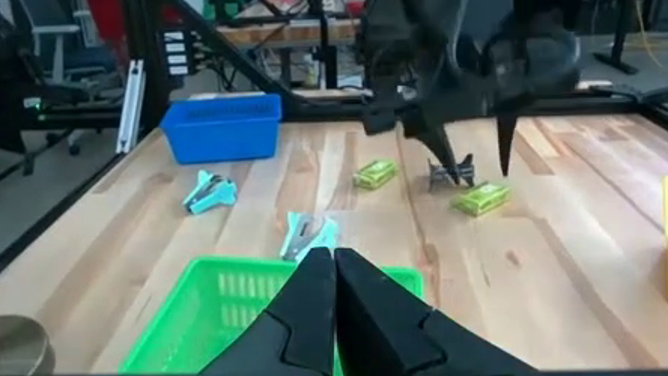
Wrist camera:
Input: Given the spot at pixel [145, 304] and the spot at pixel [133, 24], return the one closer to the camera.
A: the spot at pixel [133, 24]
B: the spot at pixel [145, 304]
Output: B
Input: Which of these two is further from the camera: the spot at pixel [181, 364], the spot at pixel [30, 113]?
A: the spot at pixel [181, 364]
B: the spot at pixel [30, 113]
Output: B
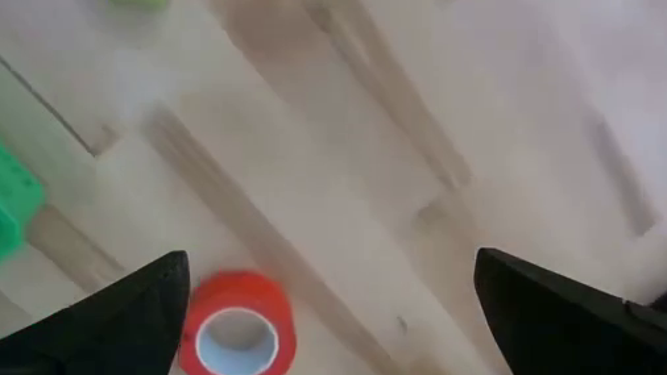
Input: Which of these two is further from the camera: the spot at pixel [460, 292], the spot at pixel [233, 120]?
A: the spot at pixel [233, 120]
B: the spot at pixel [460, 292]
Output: B
